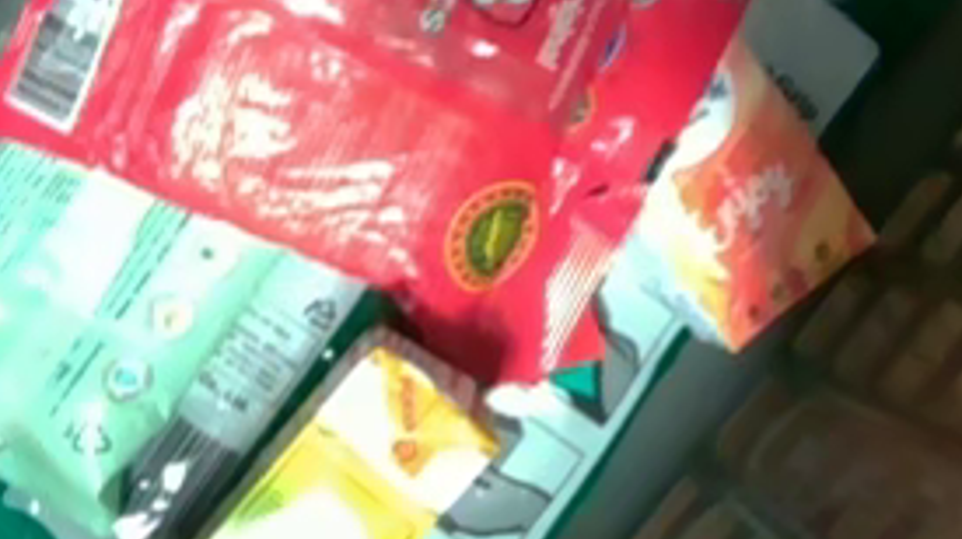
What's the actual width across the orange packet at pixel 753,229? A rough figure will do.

I'd put it at 5cm.

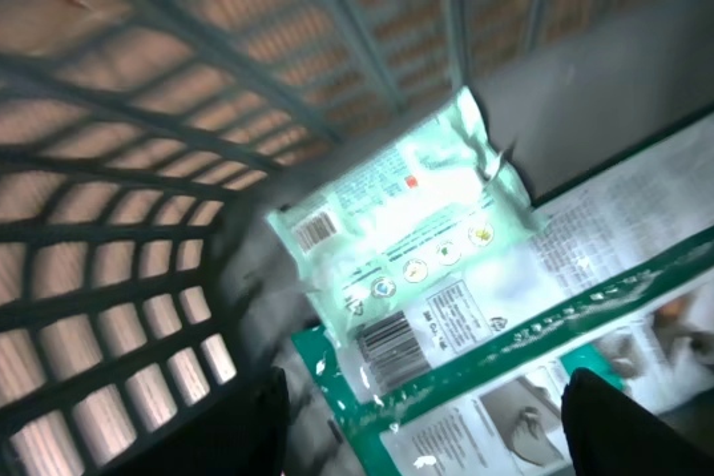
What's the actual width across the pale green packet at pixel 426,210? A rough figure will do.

I'd put it at 7cm.

